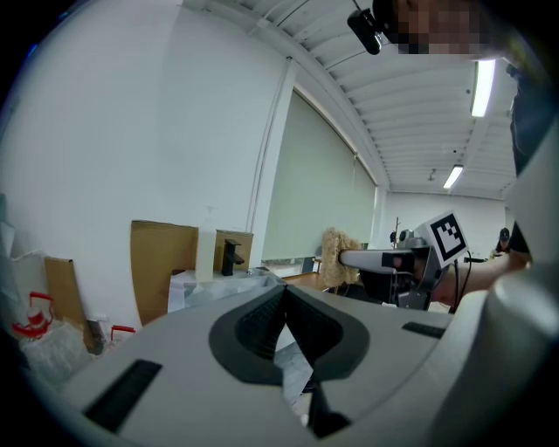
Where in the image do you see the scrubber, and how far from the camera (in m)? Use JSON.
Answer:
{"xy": [331, 257], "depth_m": 0.183}

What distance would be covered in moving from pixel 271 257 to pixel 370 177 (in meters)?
3.482

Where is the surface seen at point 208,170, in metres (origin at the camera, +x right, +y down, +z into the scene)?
(-0.382, -0.264, 0.605)

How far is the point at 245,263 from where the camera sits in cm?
73.7

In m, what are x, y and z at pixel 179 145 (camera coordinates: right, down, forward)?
(-0.502, -0.373, 0.494)

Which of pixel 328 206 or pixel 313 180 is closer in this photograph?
pixel 313 180

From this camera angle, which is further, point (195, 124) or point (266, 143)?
point (266, 143)

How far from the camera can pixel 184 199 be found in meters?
0.545

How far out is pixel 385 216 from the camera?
12.197ft

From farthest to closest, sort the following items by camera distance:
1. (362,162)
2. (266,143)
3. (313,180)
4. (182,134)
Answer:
1. (362,162)
2. (313,180)
3. (266,143)
4. (182,134)

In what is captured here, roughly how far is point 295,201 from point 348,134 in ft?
5.643

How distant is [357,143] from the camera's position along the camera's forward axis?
2.071 metres

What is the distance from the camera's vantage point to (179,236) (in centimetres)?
51.5

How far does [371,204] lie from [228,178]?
3733 millimetres

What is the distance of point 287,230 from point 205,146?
930 millimetres

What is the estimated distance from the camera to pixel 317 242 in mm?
1577

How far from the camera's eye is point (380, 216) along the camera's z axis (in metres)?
3.528

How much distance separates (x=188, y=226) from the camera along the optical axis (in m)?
0.549
